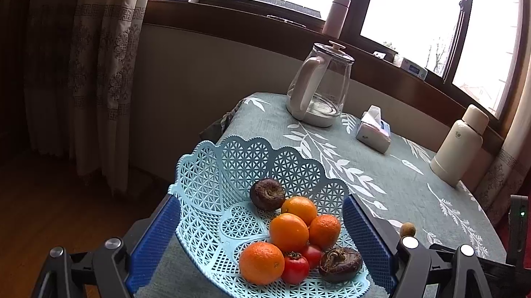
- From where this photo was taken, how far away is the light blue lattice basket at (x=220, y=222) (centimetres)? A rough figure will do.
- Depth: 22 centimetres.
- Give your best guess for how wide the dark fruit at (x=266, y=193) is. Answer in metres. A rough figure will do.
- 0.04 metres
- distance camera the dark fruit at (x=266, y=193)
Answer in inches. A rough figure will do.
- The depth is 10 inches.
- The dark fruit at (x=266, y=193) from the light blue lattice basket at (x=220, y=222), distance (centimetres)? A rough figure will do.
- Straight line: 6 centimetres.
